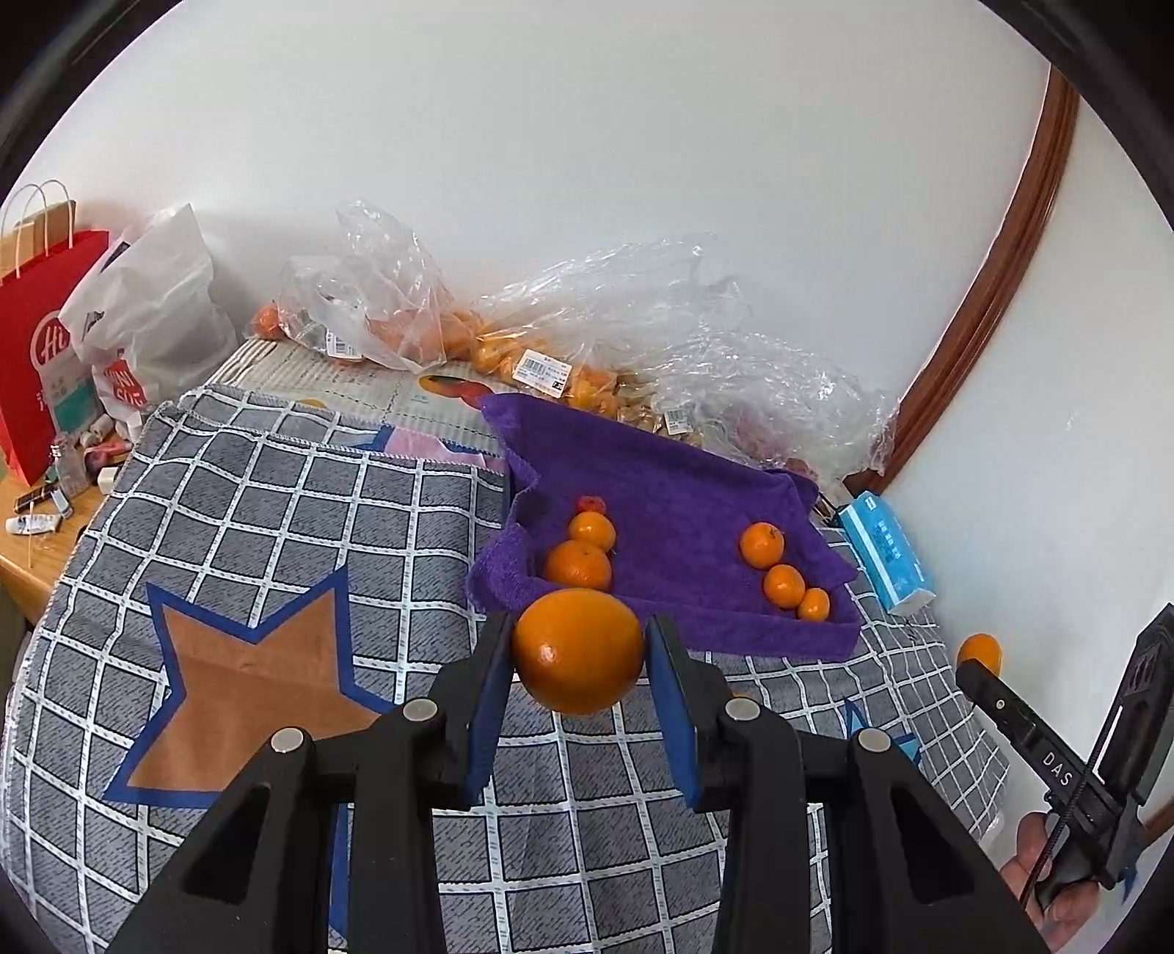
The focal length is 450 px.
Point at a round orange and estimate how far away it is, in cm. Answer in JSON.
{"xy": [577, 641], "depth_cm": 10.2}
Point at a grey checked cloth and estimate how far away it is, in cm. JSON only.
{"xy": [585, 849], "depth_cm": 17.4}
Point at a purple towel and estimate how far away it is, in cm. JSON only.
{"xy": [682, 505], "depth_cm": 42.2}
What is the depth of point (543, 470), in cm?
37.2
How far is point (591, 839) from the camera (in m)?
0.178
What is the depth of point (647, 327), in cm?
47.6
